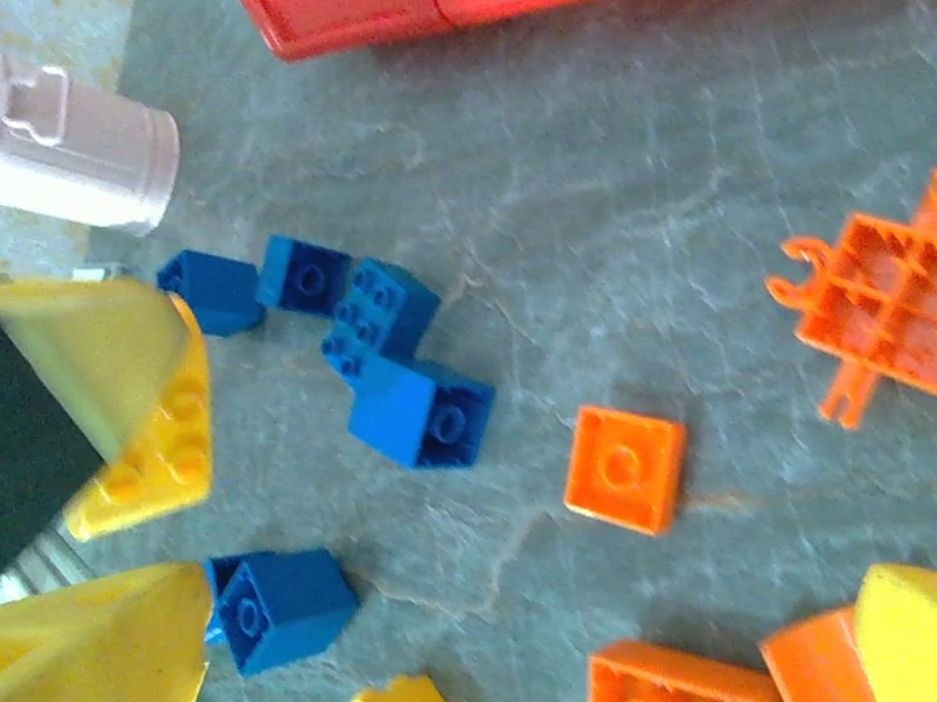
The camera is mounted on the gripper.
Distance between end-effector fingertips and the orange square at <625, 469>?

4 in.

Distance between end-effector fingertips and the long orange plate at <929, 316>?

5 in.

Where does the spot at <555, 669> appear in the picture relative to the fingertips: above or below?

Below.

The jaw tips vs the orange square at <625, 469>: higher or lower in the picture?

Lower.

